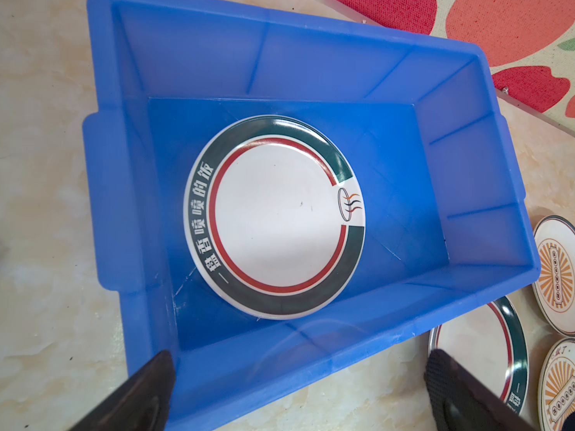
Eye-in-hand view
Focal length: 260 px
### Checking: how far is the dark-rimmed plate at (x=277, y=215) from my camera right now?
I'd say 9.9 inches.

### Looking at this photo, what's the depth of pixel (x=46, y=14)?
Roughly 9.2 inches.

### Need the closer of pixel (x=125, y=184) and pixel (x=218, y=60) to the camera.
That's pixel (x=125, y=184).

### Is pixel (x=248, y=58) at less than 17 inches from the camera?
yes

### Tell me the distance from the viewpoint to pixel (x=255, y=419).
Somewhere near 9.3 inches.

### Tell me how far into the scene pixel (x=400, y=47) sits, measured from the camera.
About 9.3 inches from the camera.

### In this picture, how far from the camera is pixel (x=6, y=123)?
8.4 inches from the camera.

